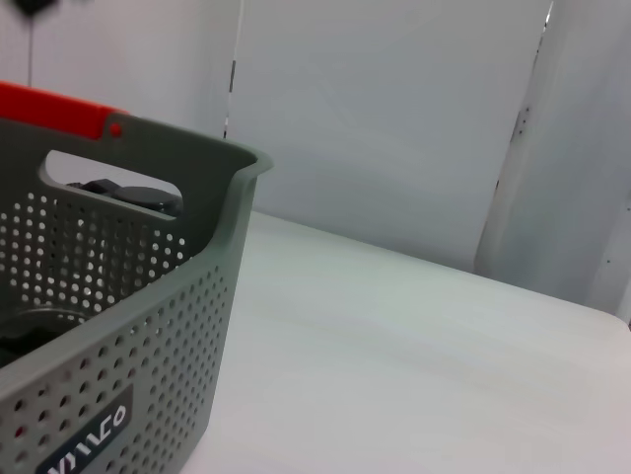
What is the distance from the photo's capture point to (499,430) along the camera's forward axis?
0.484 meters

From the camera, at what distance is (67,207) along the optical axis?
17.21 inches

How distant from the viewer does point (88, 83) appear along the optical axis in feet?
1.909

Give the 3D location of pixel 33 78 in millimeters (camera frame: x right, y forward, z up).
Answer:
(-233, 512, 137)

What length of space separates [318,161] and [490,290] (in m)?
0.304

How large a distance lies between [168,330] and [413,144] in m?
0.631

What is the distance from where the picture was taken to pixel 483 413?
504 mm

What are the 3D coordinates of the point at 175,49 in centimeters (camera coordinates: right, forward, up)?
(-15.8, 71.5, 22.5)

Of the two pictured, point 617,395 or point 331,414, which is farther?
point 617,395

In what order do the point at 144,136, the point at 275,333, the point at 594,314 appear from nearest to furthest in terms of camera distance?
the point at 144,136, the point at 275,333, the point at 594,314

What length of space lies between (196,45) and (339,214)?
31.3cm

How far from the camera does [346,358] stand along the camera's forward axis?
54.3cm

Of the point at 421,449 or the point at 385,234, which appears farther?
the point at 385,234

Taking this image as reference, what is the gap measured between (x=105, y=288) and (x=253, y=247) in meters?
0.332

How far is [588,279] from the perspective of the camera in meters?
0.880

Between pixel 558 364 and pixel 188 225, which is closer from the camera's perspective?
pixel 188 225

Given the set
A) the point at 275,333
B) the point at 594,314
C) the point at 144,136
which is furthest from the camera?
the point at 594,314

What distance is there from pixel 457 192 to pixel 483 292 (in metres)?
0.160

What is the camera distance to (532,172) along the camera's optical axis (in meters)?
0.848

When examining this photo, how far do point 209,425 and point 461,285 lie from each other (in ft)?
1.484

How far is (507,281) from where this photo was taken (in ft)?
2.973

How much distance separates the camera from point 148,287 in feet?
0.824

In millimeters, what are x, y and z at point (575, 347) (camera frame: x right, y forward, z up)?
(292, 666, -117)
